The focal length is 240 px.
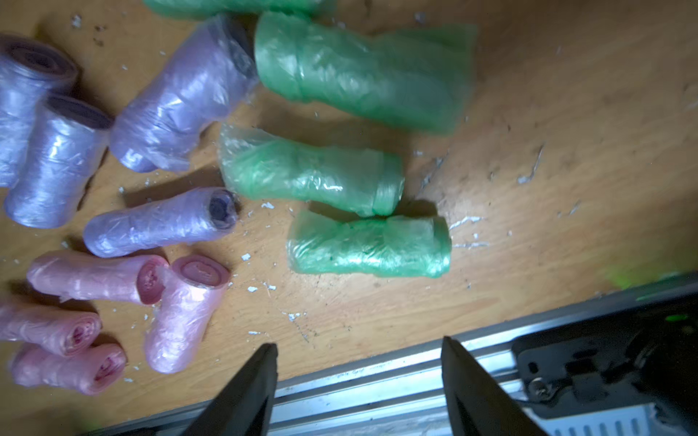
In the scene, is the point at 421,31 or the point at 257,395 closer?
the point at 257,395

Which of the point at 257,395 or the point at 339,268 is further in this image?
the point at 339,268

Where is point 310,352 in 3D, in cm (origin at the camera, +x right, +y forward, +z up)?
(-4.0, 22.7, -11.8)

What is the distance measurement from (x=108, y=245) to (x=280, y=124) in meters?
0.15

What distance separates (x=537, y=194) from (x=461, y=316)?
100 mm

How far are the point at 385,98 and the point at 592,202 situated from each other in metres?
0.15

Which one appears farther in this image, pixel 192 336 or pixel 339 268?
pixel 192 336

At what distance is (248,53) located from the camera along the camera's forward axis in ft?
0.44

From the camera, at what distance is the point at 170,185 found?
0.20 meters

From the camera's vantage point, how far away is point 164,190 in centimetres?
19.8

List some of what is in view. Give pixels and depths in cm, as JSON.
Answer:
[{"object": "green rolls", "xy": [309, 177], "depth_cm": 14.7}]

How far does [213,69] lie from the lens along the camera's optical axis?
13.3 cm

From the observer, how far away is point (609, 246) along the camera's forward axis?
163 mm

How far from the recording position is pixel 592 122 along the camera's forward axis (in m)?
0.14

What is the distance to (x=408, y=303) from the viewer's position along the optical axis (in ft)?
0.65

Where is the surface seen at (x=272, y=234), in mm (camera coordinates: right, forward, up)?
(-66, 197, -14)

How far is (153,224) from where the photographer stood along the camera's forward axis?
17.0 centimetres

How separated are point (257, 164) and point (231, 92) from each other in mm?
39
